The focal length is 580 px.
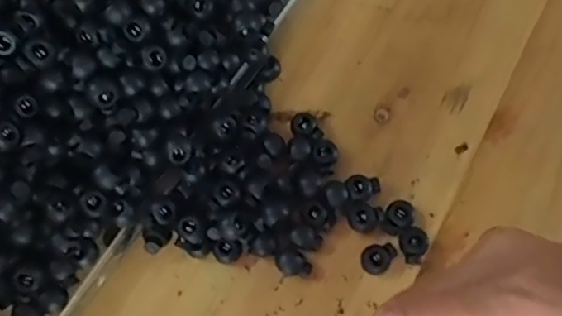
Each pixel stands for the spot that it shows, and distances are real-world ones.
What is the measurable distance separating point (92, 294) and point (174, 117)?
10.8cm

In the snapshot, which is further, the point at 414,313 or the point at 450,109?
the point at 450,109

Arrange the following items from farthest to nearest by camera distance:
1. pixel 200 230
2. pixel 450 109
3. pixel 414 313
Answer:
pixel 450 109 → pixel 200 230 → pixel 414 313

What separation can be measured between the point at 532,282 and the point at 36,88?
24.2cm

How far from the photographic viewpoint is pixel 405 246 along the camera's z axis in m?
0.309

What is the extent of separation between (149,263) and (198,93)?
0.324ft

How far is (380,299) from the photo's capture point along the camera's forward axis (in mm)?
309

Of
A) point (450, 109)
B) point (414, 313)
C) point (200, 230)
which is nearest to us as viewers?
point (414, 313)

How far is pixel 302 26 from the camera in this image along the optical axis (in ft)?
1.173

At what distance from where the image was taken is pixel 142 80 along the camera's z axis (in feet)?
0.989

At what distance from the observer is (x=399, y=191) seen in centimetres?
32.5

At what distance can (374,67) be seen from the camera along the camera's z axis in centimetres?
35.0

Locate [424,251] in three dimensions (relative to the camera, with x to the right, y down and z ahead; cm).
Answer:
(7.6, 5.0, 30.7)

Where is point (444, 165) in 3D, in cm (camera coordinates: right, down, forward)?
(9.3, 0.4, 32.8)

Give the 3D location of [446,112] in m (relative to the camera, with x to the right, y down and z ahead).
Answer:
(0.097, -0.027, 0.339)

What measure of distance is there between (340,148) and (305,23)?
8.3 cm

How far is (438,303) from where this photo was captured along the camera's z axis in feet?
0.593

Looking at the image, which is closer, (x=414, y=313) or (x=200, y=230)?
(x=414, y=313)

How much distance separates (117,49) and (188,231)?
0.101 metres

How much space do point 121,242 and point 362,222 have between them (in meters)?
0.134

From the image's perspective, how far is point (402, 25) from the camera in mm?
357

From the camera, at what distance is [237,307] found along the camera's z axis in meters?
0.312

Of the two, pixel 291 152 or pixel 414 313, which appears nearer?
pixel 414 313
